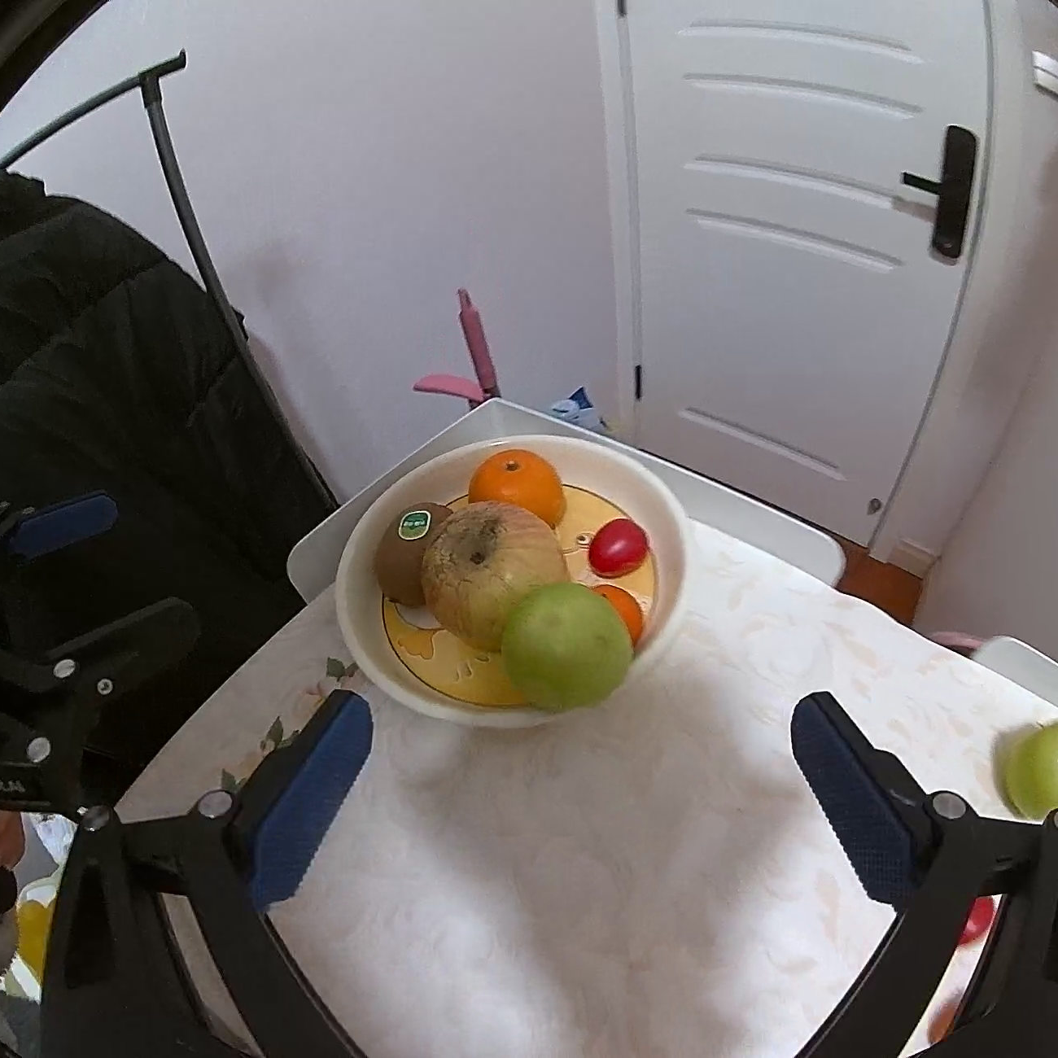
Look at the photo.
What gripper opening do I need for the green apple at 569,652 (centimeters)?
4.9cm
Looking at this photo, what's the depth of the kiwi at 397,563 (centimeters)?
25.8cm
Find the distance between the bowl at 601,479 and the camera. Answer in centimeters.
31.6cm
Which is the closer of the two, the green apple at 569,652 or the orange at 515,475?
the green apple
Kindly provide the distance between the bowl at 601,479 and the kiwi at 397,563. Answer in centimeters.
13.7cm
